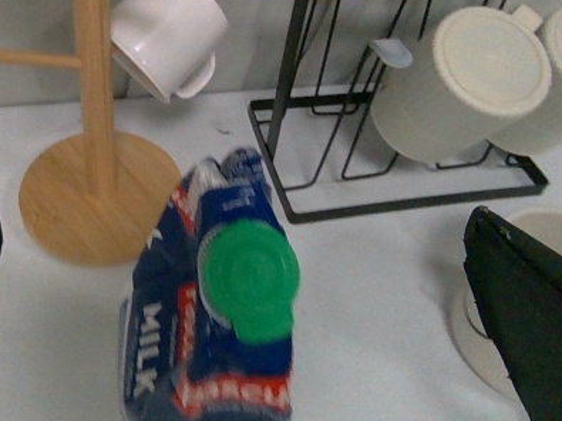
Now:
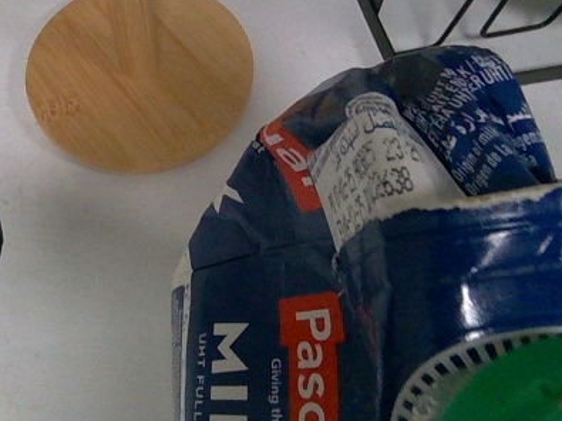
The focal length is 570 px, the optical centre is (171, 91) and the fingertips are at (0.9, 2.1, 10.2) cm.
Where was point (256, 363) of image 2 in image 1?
[165, 321]
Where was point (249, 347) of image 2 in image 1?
[162, 315]
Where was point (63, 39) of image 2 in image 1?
[48, 169]
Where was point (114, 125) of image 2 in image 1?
[81, 231]
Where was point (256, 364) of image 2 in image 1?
[165, 322]
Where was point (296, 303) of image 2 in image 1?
[186, 286]
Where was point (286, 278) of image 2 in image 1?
[182, 274]
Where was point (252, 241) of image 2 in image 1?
[167, 261]
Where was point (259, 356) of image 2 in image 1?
[167, 317]
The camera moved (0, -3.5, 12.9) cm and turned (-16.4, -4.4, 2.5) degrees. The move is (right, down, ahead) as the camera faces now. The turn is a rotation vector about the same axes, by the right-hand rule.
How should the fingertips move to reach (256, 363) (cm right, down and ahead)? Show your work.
Match in image 1: (165, 321)
Lens distortion: small
Corrected for the turn = (165, 321) rotated by (16.4, 4.4, -2.5) degrees = (214, 146)
Parallax in y = 146 − 363 = -217 px
Pixels from centre = 146 − 91 = 55 px
Depth = (focal length × move down − pixels from centre × move ahead) ÷ parallax = (570 × (-3.5) − 55 × 12.9) ÷ (-217) = (-1995 − 709.5) ÷ (-217) = -2704.5 ÷ (-217) = 12.5 cm
Right of the camera = (x − centre x) × depth ÷ focal length = (256 − 171) × 12.5 ÷ 570 = 1.9 cm
Down from the camera = (y − centre y) × depth ÷ focal length = (363 − 91) × 12.5 ÷ 570 = 6.0 cm
From the fingertips = (right, down, depth) − fingertips = (1.9, 6.0, 12.5) − (0.9, 2.1, 10.2) = (1.0, 3.9, 2.3) cm
Between the fingers? no
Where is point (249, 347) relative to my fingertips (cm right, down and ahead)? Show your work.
Match in image 1: (162, 315)
Lens distortion: small
Corrected for the turn = (162, 315) rotated by (16.4, 4.4, -2.5) degrees = (211, 141)
Parallax in y = 141 − 347 = -206 px
Pixels from centre = 141 − 91 = 50 px
Depth = (focal length × move down − pixels from centre × move ahead) ÷ parallax = (570 × (-3.5) − 50 × 12.9) ÷ (-206) = (-1995 − 645) ÷ (-206) = -2640 ÷ (-206) = 12.8 cm
Right of the camera = (x − centre x) × depth ÷ focal length = (249 − 171) × 12.8 ÷ 570 = 1.8 cm
Down from the camera = (y − centre y) × depth ÷ focal length = (347 − 91) × 12.8 ÷ 570 = 5.7 cm
From the fingertips = (right, down, depth) − fingertips = (1.8, 5.7, 12.8) − (0.9, 2.1, 10.2) = (0.9, 3.6, 2.6) cm
Between the fingers? no
